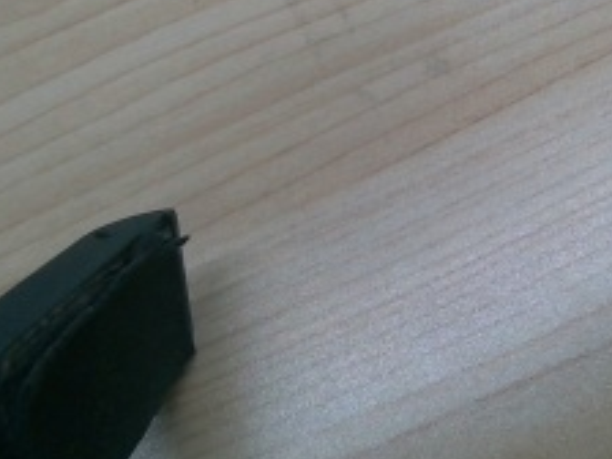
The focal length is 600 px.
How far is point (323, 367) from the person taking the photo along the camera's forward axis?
0.099m

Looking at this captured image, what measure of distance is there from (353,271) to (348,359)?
0.015 m

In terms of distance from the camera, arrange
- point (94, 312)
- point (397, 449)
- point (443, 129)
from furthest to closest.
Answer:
point (443, 129) > point (397, 449) > point (94, 312)

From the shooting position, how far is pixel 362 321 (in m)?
0.101

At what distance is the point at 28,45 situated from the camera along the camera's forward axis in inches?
5.42

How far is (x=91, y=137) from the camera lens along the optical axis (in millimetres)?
125

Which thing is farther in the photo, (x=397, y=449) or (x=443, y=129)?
(x=443, y=129)

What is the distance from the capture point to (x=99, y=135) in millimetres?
125

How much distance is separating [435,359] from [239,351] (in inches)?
1.28

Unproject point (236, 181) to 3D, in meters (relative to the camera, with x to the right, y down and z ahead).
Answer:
(-0.013, -0.009, 0.116)

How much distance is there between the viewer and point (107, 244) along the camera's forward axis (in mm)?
79

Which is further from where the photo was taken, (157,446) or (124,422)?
(157,446)

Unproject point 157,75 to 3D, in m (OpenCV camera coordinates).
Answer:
(-0.030, -0.032, 0.129)

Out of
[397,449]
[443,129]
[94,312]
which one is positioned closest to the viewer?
[94,312]

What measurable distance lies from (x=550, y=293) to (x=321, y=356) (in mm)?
40

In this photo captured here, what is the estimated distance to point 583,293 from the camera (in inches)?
3.74

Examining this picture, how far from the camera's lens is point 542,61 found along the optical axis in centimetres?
11.4

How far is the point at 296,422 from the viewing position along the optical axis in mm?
97

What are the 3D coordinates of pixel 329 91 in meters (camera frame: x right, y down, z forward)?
(0.005, -0.028, 0.120)

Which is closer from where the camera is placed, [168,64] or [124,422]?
[124,422]

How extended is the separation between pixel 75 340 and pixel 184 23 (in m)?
0.086

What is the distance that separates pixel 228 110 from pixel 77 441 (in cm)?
7.0

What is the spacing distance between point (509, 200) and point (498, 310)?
2.1cm
